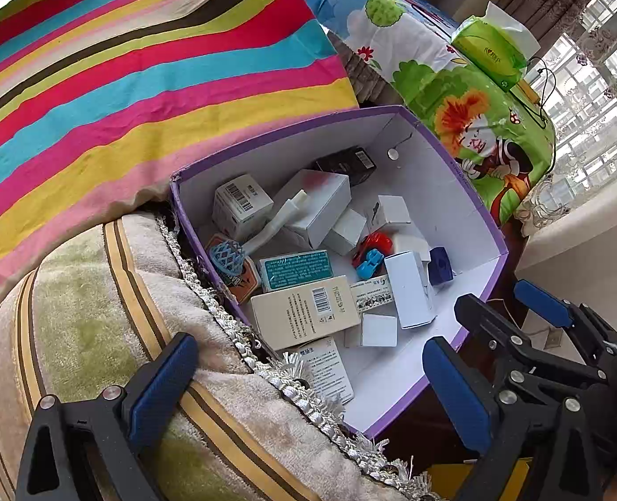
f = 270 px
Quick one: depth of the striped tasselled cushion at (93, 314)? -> About 86 mm.
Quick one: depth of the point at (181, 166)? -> About 191 mm.
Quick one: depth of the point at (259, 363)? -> About 114 mm.
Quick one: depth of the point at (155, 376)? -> About 72 mm.
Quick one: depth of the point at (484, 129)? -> About 329 mm.
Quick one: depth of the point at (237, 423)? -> About 80 mm.
